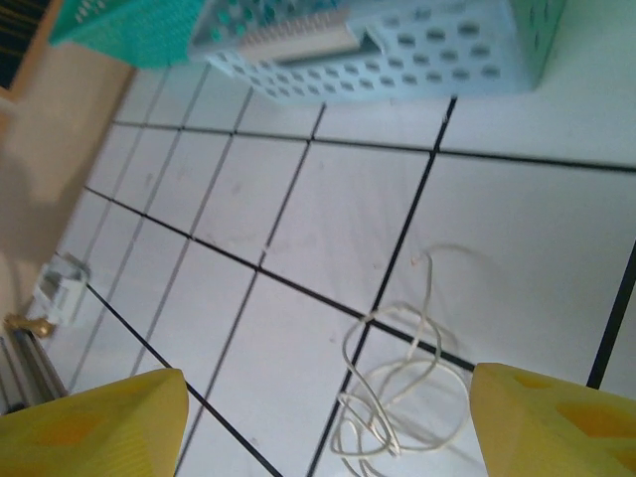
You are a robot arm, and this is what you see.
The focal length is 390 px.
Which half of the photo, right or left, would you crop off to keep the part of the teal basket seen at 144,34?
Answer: Right
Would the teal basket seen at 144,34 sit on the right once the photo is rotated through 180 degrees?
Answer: Yes
